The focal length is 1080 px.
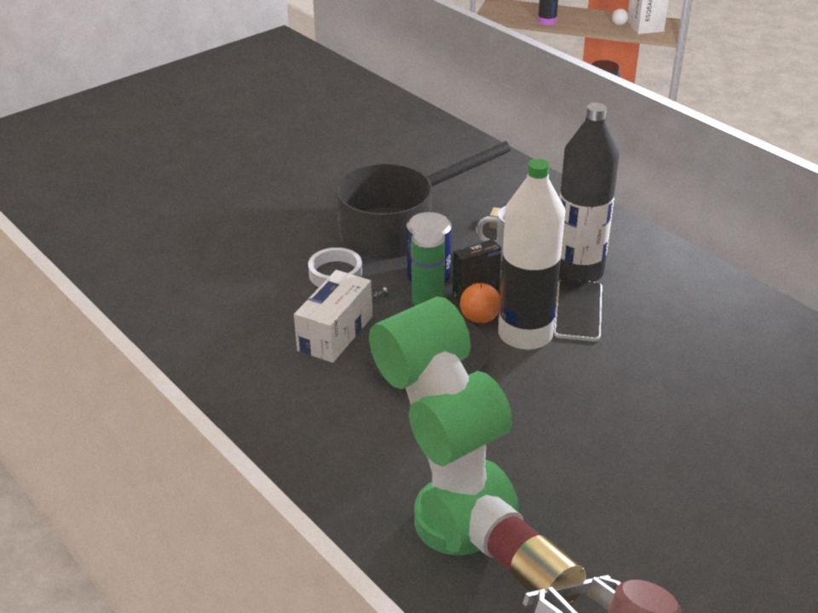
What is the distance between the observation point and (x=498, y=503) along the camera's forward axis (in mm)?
1333

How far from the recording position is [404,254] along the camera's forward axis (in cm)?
190.5

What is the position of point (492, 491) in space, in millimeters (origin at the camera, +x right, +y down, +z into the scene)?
(104, 232, 1351)

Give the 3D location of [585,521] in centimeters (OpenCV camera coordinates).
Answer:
(23.4, 28.4, 142.8)

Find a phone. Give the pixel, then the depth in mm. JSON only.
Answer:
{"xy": [578, 310], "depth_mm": 1769}

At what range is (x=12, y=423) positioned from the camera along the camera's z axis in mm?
2240

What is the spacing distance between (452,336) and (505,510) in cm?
22.4

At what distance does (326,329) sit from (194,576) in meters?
0.416

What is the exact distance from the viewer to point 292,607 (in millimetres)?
1304

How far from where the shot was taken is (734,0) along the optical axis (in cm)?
469.1

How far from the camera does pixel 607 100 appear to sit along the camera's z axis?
2.092m

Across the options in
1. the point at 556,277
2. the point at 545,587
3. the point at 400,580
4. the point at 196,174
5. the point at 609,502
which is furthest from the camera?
the point at 196,174

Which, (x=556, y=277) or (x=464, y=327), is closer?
(x=464, y=327)

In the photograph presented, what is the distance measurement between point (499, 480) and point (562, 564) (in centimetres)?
15.8

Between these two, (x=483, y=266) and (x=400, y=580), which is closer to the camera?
(x=400, y=580)

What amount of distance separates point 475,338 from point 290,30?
1.277 m

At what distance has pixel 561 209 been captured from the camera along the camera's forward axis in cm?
158.1

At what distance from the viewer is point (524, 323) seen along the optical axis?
167.3 centimetres
